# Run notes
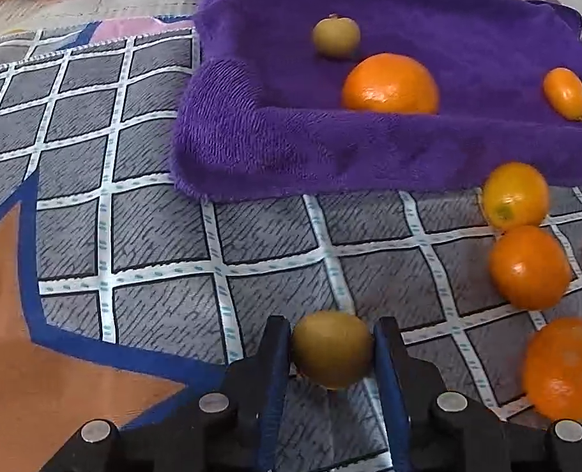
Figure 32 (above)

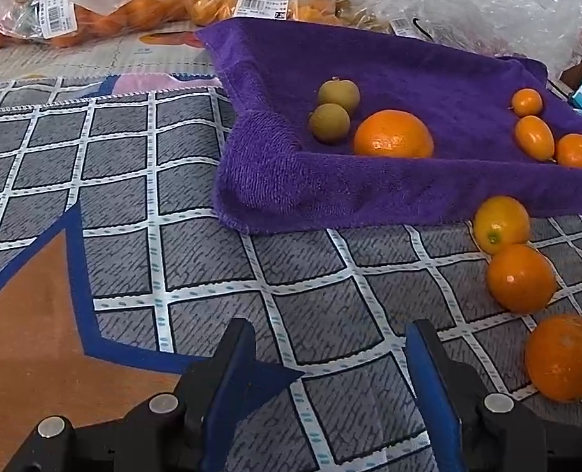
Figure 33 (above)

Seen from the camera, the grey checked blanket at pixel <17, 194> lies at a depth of 0.168 m.
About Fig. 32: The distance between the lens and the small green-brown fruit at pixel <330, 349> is 0.109 m.
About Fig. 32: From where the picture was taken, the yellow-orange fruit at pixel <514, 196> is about 0.148 m away.
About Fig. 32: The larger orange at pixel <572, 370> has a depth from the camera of 0.101 m.
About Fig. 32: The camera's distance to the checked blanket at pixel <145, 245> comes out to 0.134 m.
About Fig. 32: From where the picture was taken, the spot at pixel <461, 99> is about 0.213 m away.
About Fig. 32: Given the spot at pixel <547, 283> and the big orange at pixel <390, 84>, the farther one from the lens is the big orange at pixel <390, 84>.
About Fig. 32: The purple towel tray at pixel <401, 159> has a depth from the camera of 0.153 m.
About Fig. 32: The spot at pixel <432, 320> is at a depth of 0.135 m.
